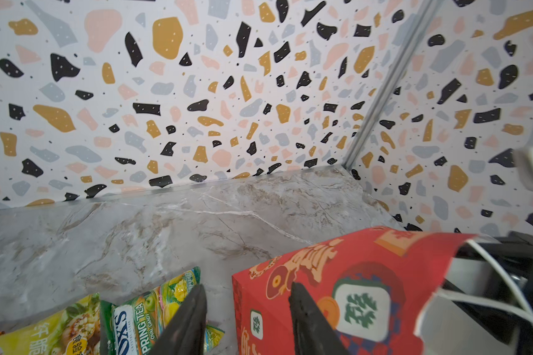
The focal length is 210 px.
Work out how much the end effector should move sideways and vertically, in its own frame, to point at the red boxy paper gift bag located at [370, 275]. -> 10 centimetres right; 5 centimetres down
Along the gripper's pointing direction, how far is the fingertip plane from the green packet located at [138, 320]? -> 13 centimetres
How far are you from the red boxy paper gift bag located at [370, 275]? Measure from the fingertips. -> 12 centimetres
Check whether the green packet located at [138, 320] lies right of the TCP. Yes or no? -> no
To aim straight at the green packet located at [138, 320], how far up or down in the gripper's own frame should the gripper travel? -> 22 centimetres down
